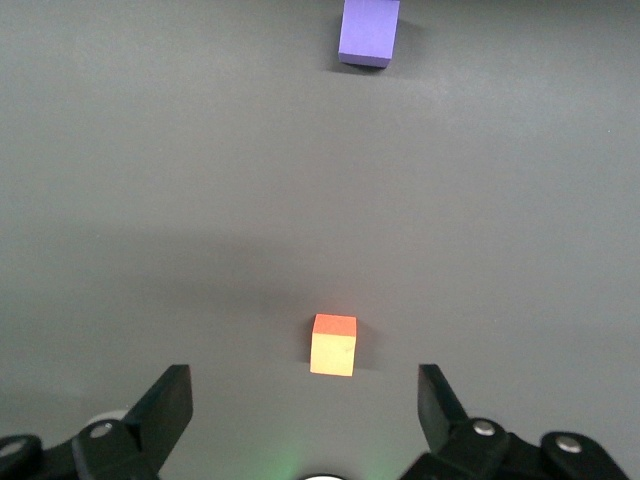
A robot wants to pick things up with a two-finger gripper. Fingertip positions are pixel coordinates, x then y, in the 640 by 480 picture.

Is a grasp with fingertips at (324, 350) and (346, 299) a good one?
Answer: No

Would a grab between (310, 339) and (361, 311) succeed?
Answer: No

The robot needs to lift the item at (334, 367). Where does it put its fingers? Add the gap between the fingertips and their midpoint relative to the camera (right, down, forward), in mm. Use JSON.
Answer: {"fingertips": [[306, 340], [360, 347]], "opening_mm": 79, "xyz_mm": [16, 148, 561]}

